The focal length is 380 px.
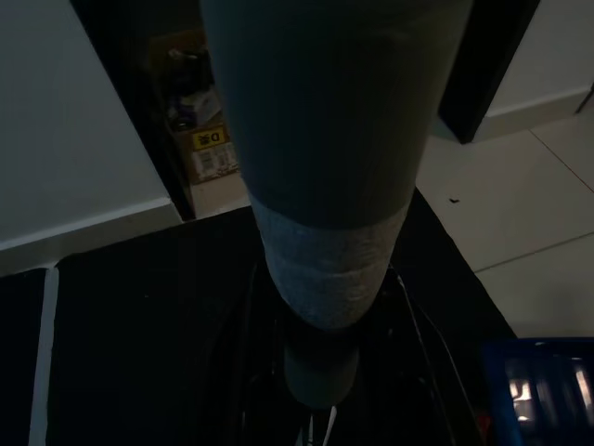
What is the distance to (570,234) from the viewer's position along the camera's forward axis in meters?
0.897

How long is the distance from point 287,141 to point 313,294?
2.7 centimetres

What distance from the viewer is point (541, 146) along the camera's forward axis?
1.040 m

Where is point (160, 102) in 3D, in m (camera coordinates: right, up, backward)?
(-0.347, 0.293, -0.930)

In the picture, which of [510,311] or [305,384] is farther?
[510,311]

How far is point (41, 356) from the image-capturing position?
77.5 centimetres

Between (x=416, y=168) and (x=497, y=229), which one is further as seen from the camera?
(x=497, y=229)

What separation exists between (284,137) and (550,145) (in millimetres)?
1223

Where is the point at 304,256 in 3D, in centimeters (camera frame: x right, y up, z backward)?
(0.1, -0.6, -6.0)

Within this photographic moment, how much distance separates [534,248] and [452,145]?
1.138 ft

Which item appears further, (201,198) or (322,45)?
(201,198)

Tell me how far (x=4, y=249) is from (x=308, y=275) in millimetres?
1000

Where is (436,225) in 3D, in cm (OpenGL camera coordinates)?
(33.1, -0.9, -91.7)

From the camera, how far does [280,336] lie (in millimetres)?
66

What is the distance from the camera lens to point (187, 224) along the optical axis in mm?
934

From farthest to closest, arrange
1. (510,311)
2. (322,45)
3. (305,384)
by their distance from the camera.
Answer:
(510,311) > (305,384) > (322,45)

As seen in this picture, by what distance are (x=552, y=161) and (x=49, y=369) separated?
1.301 meters

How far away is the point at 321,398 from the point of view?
0.101 metres

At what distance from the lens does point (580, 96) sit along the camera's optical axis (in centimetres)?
103.3

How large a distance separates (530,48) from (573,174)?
356 millimetres

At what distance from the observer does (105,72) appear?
0.601m

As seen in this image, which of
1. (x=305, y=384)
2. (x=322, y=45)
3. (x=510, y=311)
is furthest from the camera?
(x=510, y=311)

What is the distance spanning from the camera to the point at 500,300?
82.4 cm
